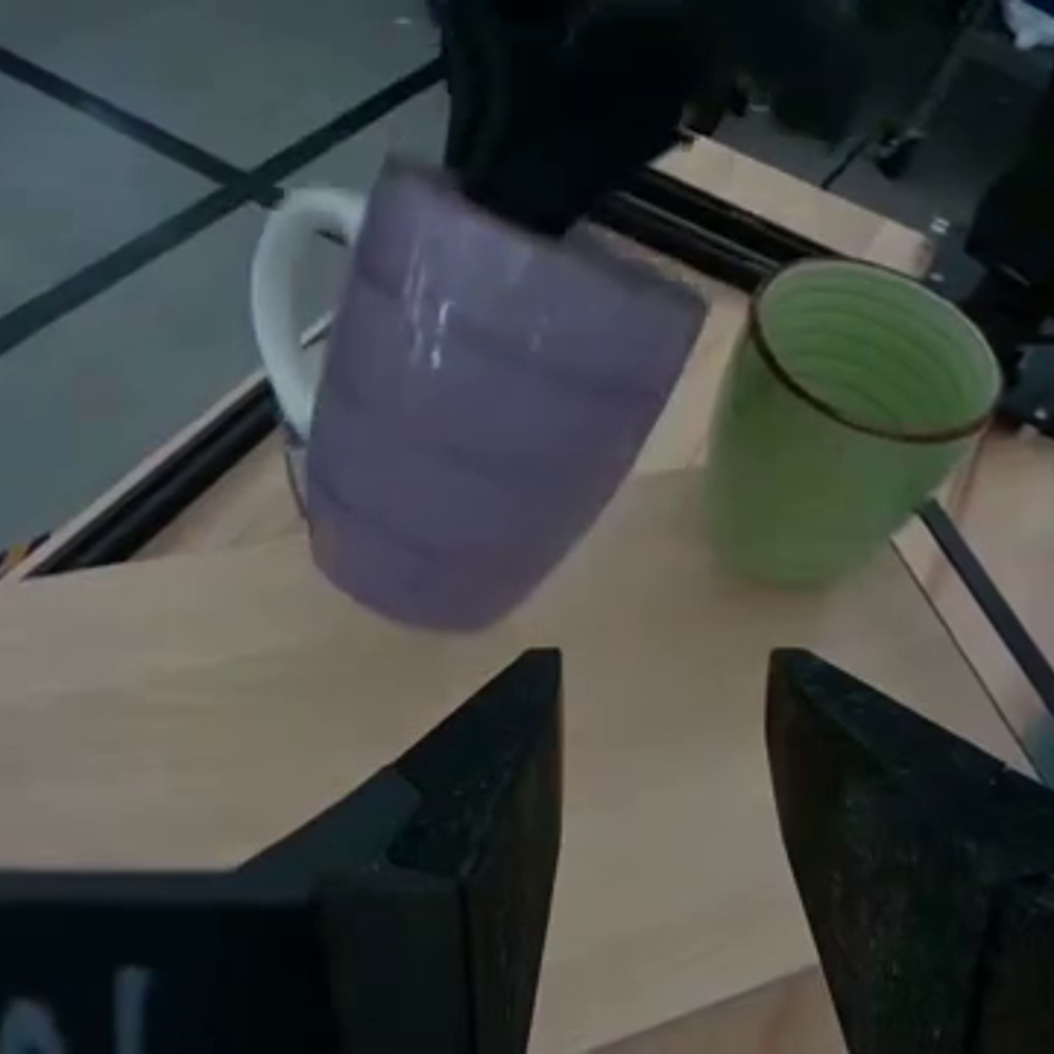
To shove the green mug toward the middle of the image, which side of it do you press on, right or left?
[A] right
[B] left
[A]
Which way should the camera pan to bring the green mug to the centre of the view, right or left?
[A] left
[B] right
[B]
